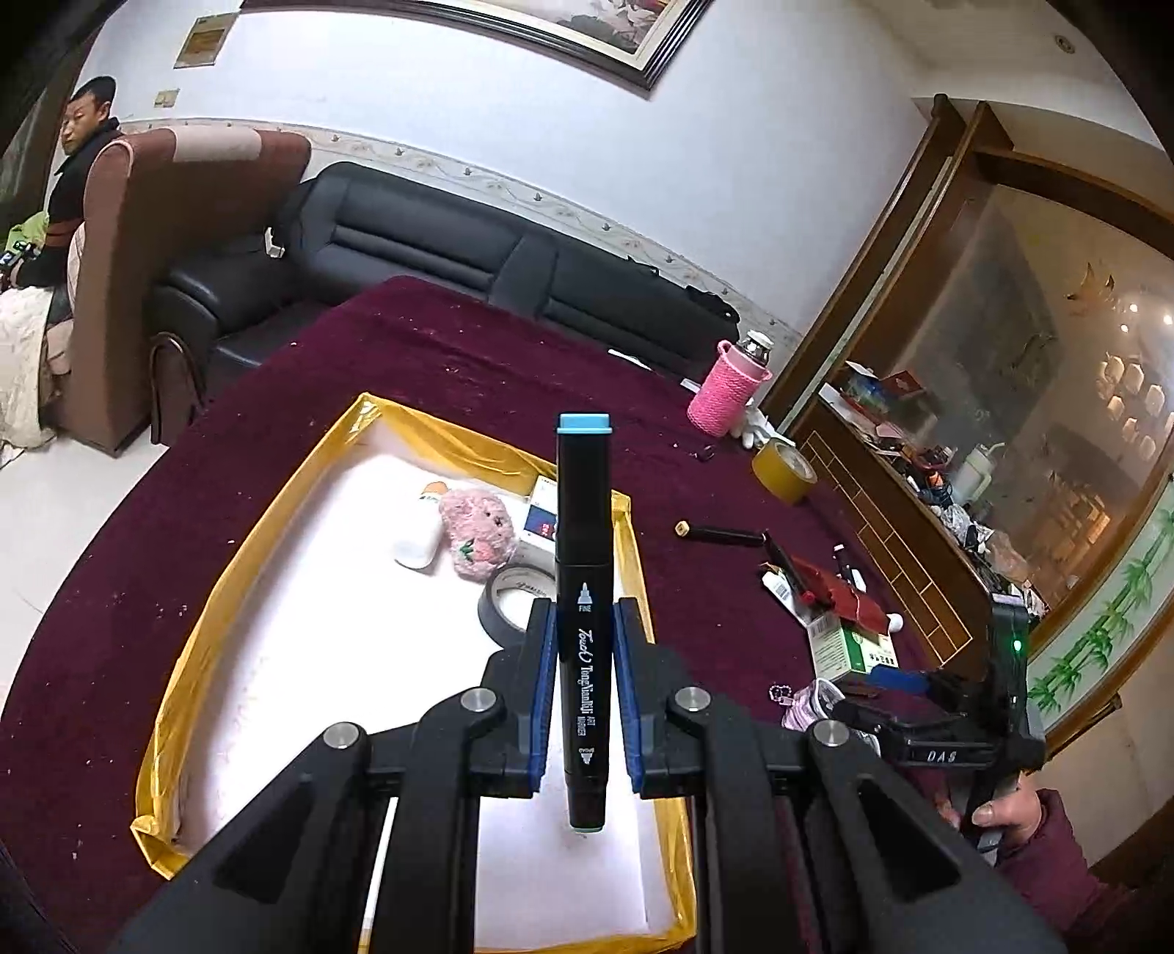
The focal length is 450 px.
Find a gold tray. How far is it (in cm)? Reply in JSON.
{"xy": [250, 547], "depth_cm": 17.1}
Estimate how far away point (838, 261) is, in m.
1.716
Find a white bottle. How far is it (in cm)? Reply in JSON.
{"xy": [419, 547], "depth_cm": 25.4}
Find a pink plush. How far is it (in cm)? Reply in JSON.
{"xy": [481, 533], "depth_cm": 27.4}
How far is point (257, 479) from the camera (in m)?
0.242
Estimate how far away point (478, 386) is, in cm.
48.6
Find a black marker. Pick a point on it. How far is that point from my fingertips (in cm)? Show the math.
Where the fingertips would meet: pixel (584, 611), depth ≈ 13.1 cm
Black marker: pixel (584, 500), depth ≈ 10.5 cm
Forward = object depth − fingertip depth = 10.5 − 13.1 = -2.6 cm
Right of the fingertips ≈ 0.0 cm
Down from the fingertips ≈ -3.3 cm
Distance = √(forward² + right² + down²) = √((-2.6)² + 0.0² + (-3.3)²) = 4.2 cm
